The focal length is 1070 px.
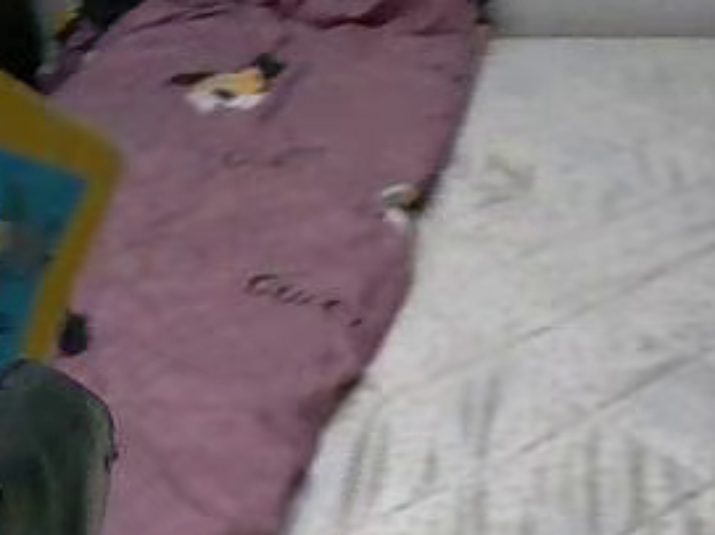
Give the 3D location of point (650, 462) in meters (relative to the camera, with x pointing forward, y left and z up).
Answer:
(0.651, -0.183, -0.121)

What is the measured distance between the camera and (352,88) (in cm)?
114.2

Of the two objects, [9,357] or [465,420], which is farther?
[465,420]

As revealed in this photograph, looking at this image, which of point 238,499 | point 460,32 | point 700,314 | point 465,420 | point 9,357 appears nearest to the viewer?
point 9,357

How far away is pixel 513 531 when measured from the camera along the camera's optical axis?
609mm

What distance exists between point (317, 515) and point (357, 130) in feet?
1.646

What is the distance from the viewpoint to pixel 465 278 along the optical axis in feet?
2.834

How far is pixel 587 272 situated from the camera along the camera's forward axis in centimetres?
85.2

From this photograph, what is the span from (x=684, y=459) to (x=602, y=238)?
0.289 m

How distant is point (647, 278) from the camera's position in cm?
84.0

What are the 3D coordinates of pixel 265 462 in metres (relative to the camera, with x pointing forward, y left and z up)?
(0.640, 0.055, -0.118)

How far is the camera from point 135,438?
66.2 cm

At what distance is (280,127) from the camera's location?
3.517 feet

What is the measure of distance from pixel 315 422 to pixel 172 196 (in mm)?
349

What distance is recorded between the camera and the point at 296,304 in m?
0.793

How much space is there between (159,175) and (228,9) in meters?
0.392

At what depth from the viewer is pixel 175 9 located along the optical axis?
1339 millimetres

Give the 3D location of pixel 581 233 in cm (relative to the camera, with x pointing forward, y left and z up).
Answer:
(90.8, -19.1, 2.8)

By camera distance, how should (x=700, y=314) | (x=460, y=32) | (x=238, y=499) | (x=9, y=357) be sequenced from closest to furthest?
1. (x=9, y=357)
2. (x=238, y=499)
3. (x=700, y=314)
4. (x=460, y=32)

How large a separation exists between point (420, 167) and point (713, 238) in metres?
0.265

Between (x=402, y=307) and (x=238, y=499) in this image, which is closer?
(x=238, y=499)

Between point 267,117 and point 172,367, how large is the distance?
16.88 inches
